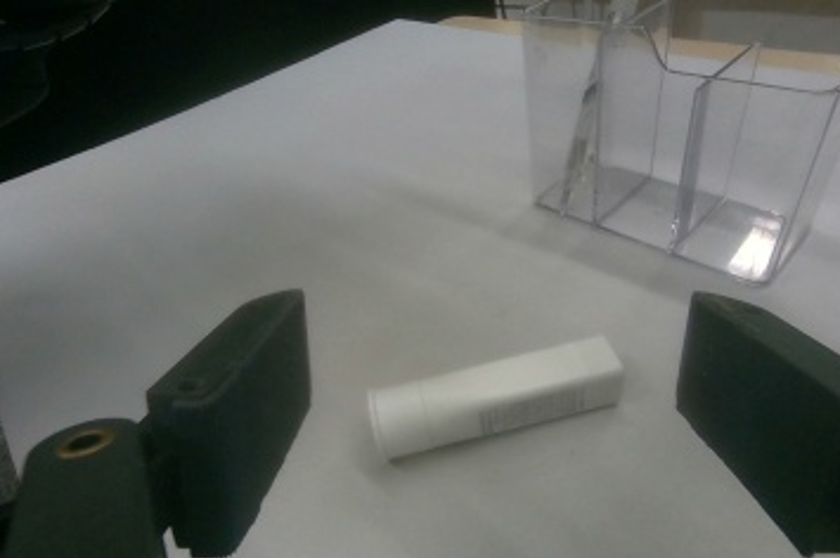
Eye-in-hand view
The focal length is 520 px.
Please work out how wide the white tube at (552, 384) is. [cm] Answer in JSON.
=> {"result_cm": 2.3}
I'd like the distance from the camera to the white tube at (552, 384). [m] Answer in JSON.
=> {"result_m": 0.176}
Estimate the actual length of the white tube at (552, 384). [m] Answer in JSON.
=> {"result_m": 0.087}
